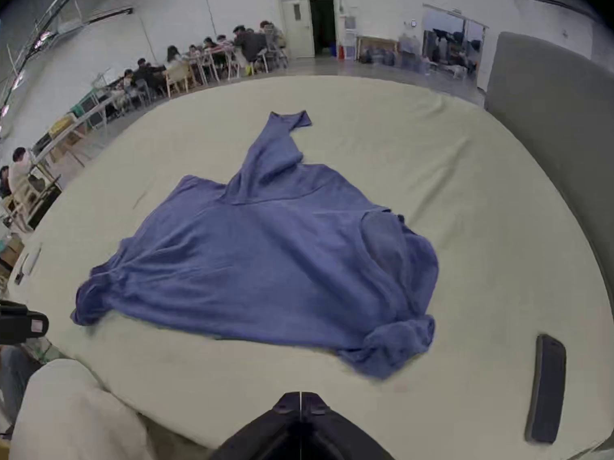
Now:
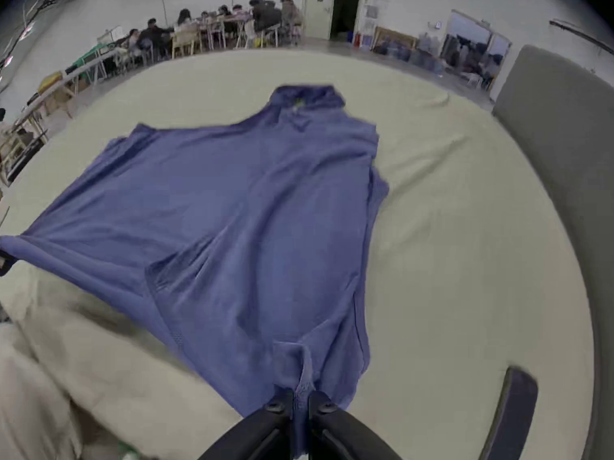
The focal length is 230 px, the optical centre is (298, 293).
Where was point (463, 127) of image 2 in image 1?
[461, 129]
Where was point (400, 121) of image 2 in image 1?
[409, 136]
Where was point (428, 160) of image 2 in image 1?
[441, 170]
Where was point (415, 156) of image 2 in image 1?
[430, 168]
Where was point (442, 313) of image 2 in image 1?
[479, 296]
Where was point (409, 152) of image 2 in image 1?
[425, 165]
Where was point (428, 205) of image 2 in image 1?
[451, 211]
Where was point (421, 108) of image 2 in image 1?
[422, 119]
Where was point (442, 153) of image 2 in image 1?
[450, 160]
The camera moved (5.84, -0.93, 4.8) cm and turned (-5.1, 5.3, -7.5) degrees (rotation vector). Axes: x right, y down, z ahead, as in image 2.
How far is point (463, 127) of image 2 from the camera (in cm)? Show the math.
Match in image 1: (461, 129)
Lens distortion: too large to triangulate
Depth: about 42.5 cm
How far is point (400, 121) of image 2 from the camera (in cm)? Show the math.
Match in image 1: (409, 136)
Lens distortion: too large to triangulate
Depth: about 37.5 cm
